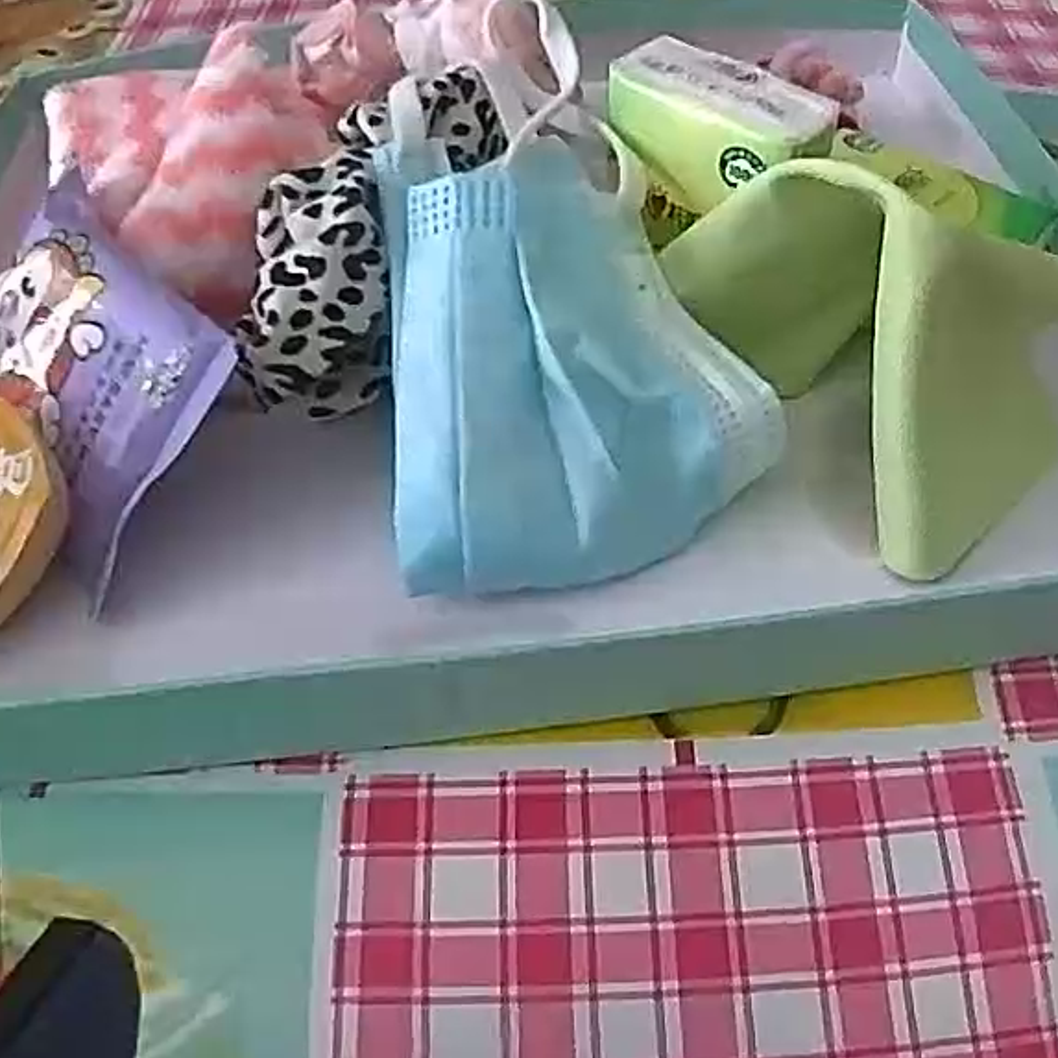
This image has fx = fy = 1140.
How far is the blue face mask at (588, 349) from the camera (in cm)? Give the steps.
Physical size ≈ 6.3 cm
Edge pixels: (393, 359), (716, 344)
Size in the image = √((716 - 393)² + (359 - 344)²) = 323 px
Distance = focal length · physical size / size in the image = 1140 · 6.3 / 323 = 22.2 cm
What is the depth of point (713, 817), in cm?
19.6
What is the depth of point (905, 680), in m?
0.213
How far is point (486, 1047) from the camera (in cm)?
17.1
